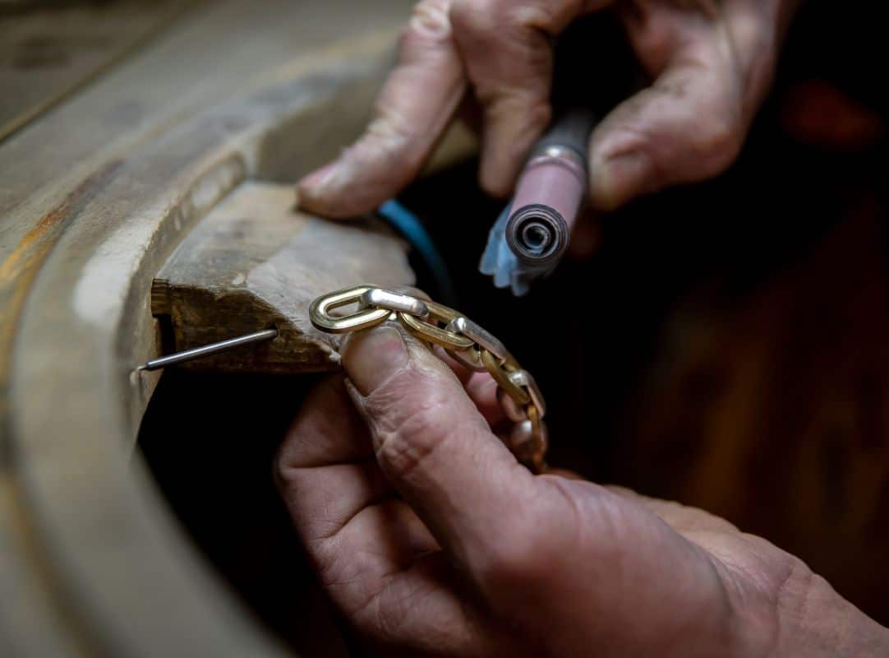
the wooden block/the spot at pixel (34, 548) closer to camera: the spot at pixel (34, 548)
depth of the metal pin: 26.6 cm
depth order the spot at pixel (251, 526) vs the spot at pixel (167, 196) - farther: the spot at pixel (251, 526)
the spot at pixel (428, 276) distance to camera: 35.6 cm
